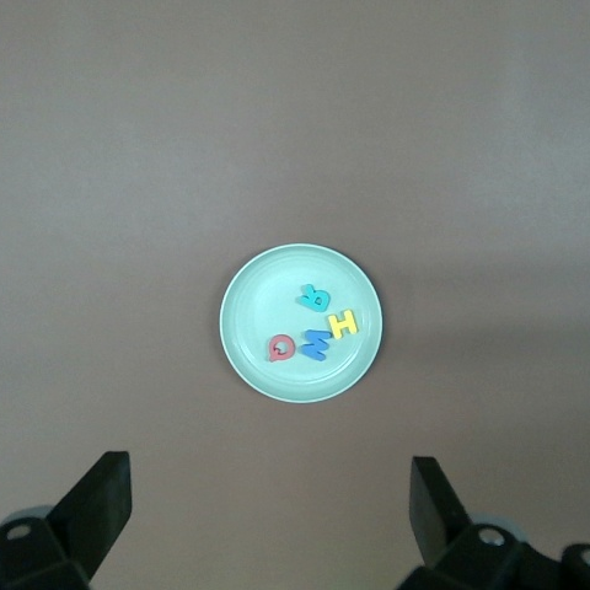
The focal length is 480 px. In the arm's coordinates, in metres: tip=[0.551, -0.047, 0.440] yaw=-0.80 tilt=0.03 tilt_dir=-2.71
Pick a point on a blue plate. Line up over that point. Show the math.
Blue plate: at (285, 300)
Going straight down, the gripper lands at: (297, 308)
Gap right in the picture ≈ -0.014 m
Gap up in the picture ≈ 0.010 m
Picture right, in the arm's axes = (cos(yaw), sin(yaw)) = (cos(-0.80), sin(-0.80)) = (0.697, -0.717)
Picture up, in the arm's axes = (-sin(yaw), cos(yaw)) = (0.717, 0.697)
Move = gap right * picture right + gap up * picture up = -0.014 * (0.697, -0.717) + 0.010 * (0.717, 0.697) = (-0.003, 0.017) m
New position = tip + move = (0.551, -0.047) + (-0.003, 0.017) = (0.548, -0.030) m
Length of the move = sqrt((-0.003)^2 + 0.017^2) = 0.017 m
Already lined up (within 0.02 m)? 0.017 < 0.02, so yes
